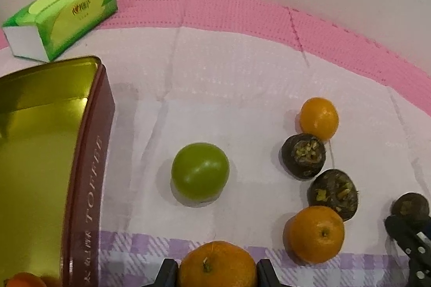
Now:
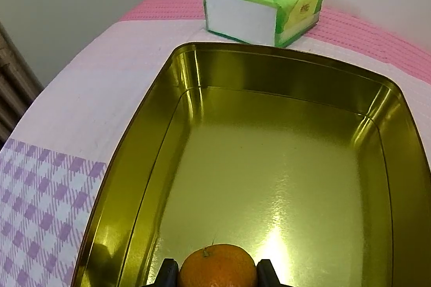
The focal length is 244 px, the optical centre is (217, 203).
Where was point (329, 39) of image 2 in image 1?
[119, 24]
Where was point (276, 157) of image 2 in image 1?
[12, 166]
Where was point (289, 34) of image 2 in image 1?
[64, 39]
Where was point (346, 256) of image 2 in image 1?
[51, 240]
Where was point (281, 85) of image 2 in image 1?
[26, 100]
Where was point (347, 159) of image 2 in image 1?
[66, 149]
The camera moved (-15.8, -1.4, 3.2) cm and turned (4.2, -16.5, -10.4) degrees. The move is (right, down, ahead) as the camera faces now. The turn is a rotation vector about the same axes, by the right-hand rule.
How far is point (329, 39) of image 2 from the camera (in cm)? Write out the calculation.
Same point in image 1: (119, 24)
Lens distortion: too large to triangulate
Depth by eye ≈ 23.7 cm
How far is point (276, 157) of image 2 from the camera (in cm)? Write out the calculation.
Same point in image 1: (12, 166)
Lens distortion: too large to triangulate
Depth by eye ≈ 16.4 cm
